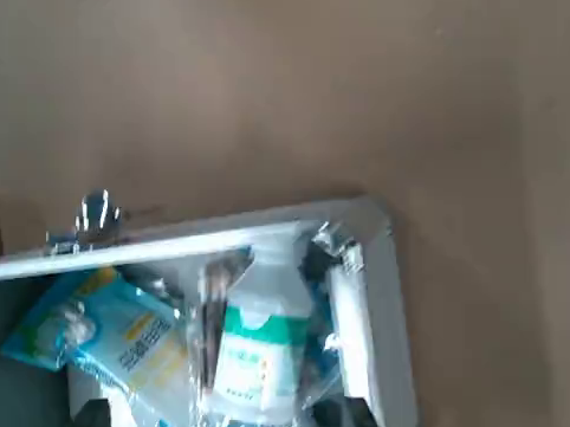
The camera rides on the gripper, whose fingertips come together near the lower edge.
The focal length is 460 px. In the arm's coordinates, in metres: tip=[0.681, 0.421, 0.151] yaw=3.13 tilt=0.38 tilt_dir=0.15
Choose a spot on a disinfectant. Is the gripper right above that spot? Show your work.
Disinfectant: at (259, 349)
Where the gripper would land: (295, 332)
Offset right in the picture ≈ -0.015 m
Offset up in the picture ≈ -0.007 m
Picture right, in the arm's axes = (cos(yaw), sin(yaw)) = (cos(3.13), sin(3.13)) = (-1.000, 0.012)
Picture up, in the arm's axes = (-sin(yaw), cos(yaw)) = (-0.012, -1.000)
Move = offset right × picture right + offset up × picture up = -0.015 × (-1.000, 0.012) + (-0.007) × (-0.012, -1.000) = (0.015, 0.007) m
New position = tip + move = (0.681, 0.421) + (0.015, 0.007) = (0.696, 0.428) m
Length of the move = √(0.015² + 0.007²) = 0.017 m
Lined up (within 0.02 m)? 0.017 < 0.02, so yes
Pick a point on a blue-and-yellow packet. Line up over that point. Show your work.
Blue-and-yellow packet: at (117, 337)
Where the gripper would land: (295, 332)
Offset right in the picture ≈ -0.123 m
Offset up in the picture ≈ -0.026 m
Picture right, in the arm's axes = (cos(yaw), sin(yaw)) = (cos(3.13), sin(3.13)) = (-1.000, 0.012)
Picture up, in the arm's axes = (-sin(yaw), cos(yaw)) = (-0.012, -1.000)
Move = offset right × picture right + offset up × picture up = -0.123 × (-1.000, 0.012) + (-0.026) × (-0.012, -1.000) = (0.123, 0.025) m
New position = tip + move = (0.681, 0.421) + (0.123, 0.025) = (0.804, 0.446) m
Length of the move = √(0.123² + 0.025²) = 0.126 m
Lined up to begin with (within 0.02 m)? 0.126 ≥ 0.02, so no
